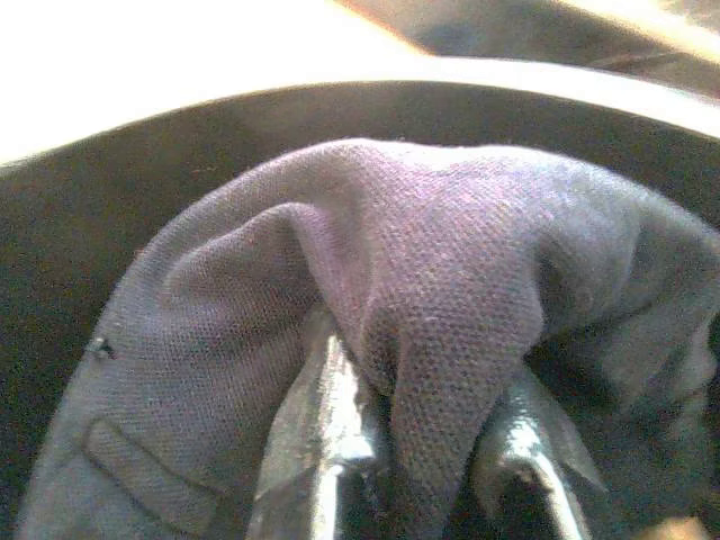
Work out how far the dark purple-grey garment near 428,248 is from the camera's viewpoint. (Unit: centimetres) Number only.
6.3
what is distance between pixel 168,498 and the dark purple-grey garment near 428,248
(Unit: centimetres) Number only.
8.1
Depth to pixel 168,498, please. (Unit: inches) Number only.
3.9
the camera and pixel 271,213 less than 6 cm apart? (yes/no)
no
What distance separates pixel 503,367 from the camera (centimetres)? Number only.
6.1
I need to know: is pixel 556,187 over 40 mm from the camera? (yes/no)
yes
